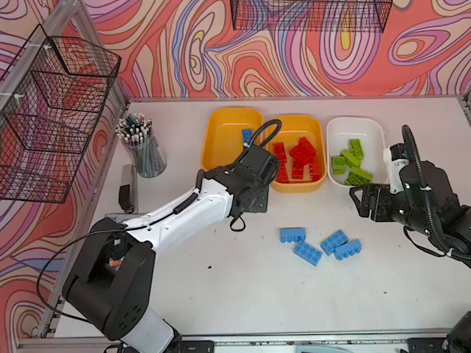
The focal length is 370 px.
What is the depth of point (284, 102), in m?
1.284
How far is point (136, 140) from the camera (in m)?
0.916
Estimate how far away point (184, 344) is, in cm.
75.8
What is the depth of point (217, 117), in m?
1.123
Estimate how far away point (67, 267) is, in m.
0.923
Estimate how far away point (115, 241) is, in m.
0.488
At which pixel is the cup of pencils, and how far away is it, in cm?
(135, 132), 91.5 cm
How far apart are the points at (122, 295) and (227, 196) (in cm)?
21.0
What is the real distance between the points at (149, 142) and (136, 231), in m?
0.513
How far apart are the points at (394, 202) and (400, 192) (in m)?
0.025
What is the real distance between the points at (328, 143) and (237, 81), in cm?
39.7
